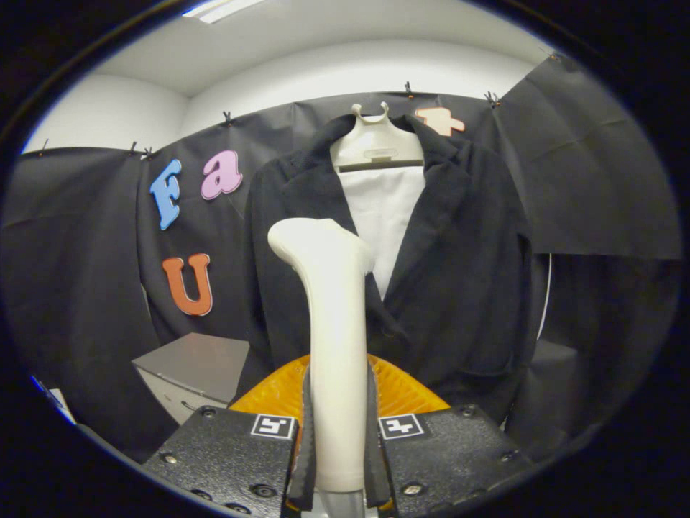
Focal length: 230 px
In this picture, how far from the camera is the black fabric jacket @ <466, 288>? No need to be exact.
Approx. 0.25 metres.
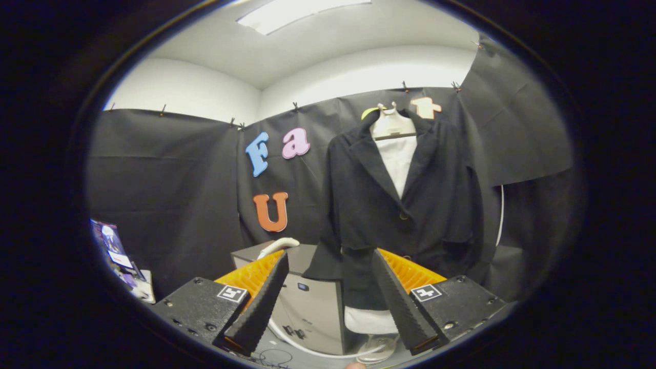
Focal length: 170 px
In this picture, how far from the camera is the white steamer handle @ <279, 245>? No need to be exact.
Approx. 0.68 metres.
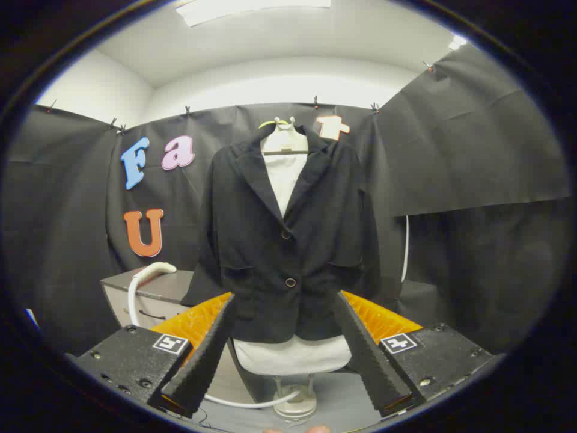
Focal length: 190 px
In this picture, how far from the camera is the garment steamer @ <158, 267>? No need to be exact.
Approx. 0.63 metres.
